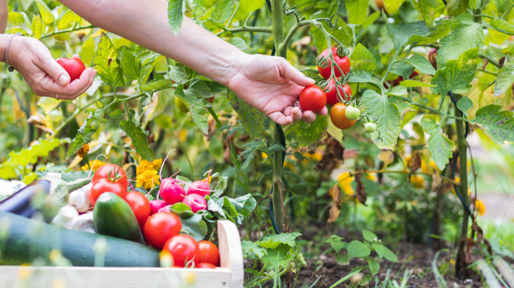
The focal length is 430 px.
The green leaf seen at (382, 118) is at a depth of 32.6 in.
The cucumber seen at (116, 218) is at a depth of 25.3 in.
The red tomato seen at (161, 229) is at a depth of 26.4 in.
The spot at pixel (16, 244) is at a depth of 23.6 in.
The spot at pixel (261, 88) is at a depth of 34.9 in.
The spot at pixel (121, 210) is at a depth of 25.2 in.
